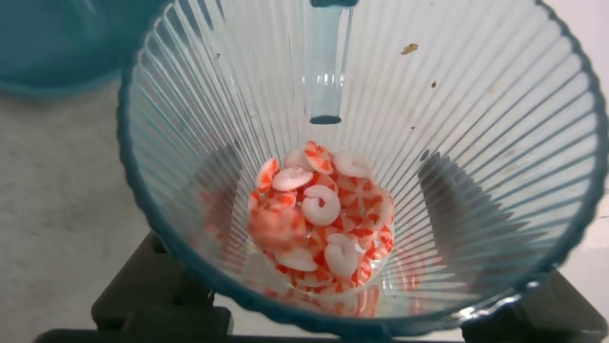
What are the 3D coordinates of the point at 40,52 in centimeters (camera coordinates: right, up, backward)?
(-21.8, 10.2, -25.5)

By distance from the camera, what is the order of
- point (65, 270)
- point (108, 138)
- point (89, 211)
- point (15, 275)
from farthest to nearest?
point (108, 138) > point (89, 211) > point (65, 270) > point (15, 275)

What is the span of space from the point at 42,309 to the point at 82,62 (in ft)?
0.66

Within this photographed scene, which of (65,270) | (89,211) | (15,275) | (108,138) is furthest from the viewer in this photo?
(108,138)

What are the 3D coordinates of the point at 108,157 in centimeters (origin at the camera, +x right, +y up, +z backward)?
(-18.4, 1.6, -29.2)

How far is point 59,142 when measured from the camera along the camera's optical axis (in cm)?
25.6

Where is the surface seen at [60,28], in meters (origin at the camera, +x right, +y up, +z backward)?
(-0.213, 0.129, -0.269)

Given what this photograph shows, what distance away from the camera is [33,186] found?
235 millimetres

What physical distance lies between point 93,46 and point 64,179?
4.89 inches

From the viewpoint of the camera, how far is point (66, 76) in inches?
10.09

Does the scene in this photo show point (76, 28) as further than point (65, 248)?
Yes

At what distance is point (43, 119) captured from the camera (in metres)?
0.25

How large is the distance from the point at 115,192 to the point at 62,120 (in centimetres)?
7.5

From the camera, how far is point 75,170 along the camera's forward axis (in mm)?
263

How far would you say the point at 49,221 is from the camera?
23.9 cm

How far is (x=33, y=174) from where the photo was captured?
0.24 m

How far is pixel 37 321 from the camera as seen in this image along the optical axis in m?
0.22

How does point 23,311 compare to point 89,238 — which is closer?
point 23,311

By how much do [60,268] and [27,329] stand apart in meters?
0.04

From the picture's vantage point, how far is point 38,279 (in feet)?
0.74

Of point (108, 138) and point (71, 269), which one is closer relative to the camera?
point (71, 269)

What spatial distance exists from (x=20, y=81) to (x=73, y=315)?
186mm
